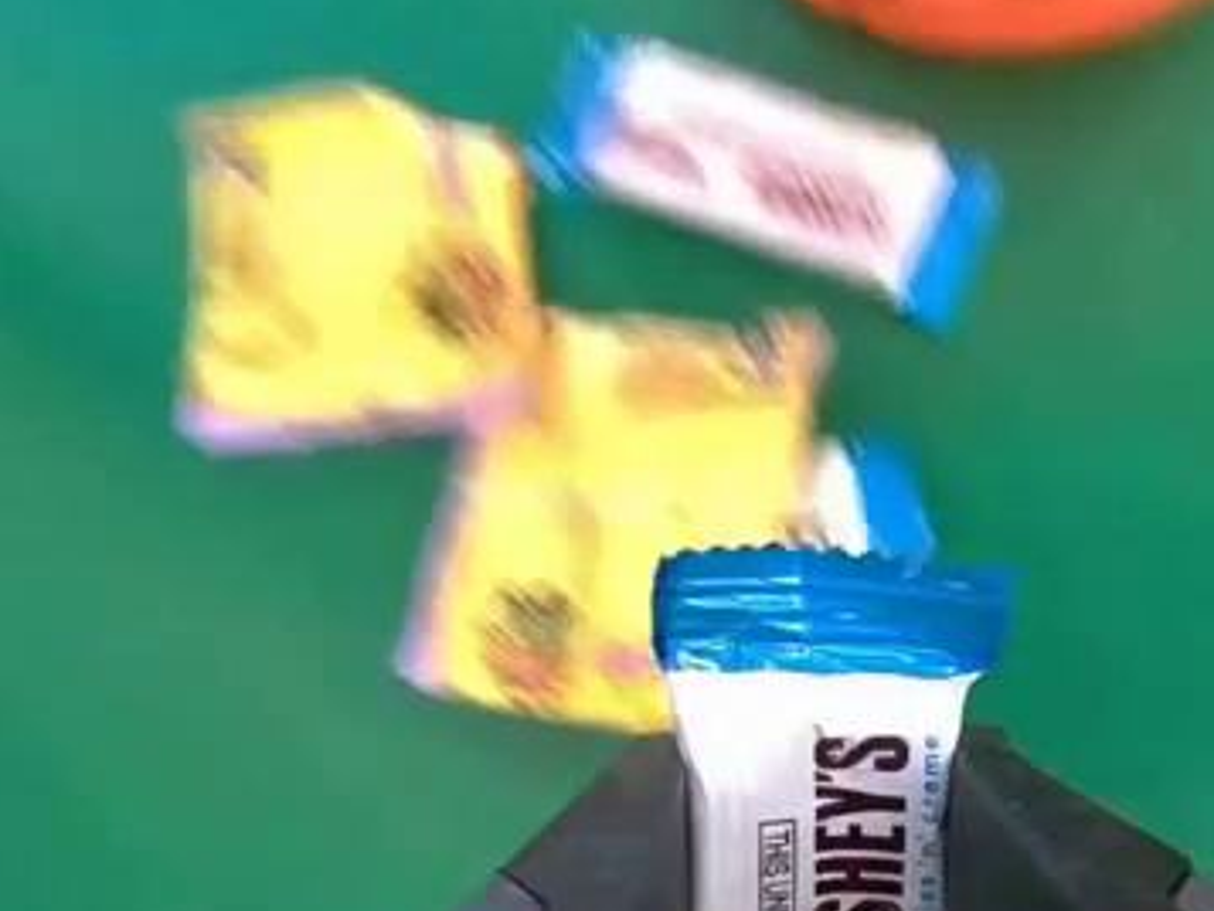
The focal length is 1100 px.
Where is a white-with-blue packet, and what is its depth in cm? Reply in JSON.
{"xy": [828, 185], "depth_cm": 22.5}
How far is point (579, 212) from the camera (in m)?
0.238
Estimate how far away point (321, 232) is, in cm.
24.0
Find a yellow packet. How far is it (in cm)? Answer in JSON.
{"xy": [368, 324], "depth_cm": 23.6}
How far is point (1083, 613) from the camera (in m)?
0.211
